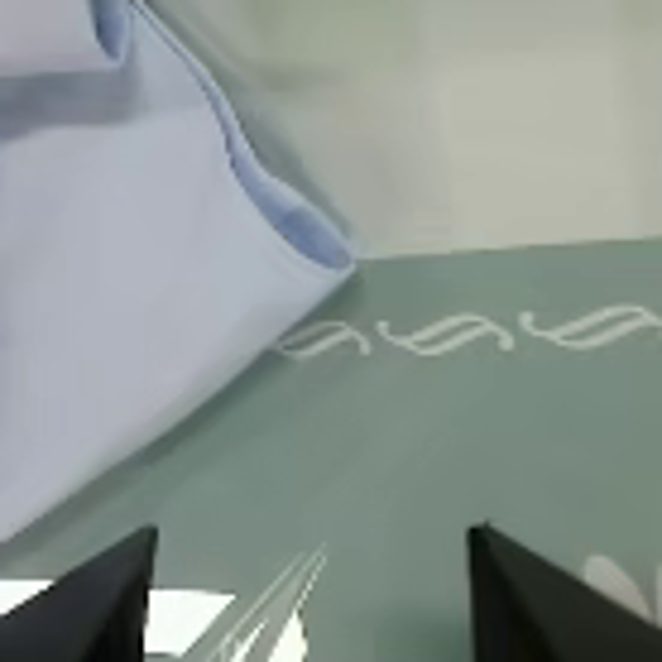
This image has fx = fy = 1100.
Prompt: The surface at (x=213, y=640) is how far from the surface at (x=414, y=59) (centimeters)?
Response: Close to 19.4 centimeters.

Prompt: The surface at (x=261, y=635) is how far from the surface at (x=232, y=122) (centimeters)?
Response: Close to 15.8 centimeters.

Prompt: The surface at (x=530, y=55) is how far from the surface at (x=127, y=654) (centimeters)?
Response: Close to 14.6 centimeters.

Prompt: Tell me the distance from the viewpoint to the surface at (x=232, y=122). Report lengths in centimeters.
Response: About 26.8 centimeters from the camera.

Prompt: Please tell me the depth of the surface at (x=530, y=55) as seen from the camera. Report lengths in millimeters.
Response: Depth: 235 millimeters.

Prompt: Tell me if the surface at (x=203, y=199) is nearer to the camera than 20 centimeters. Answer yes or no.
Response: No

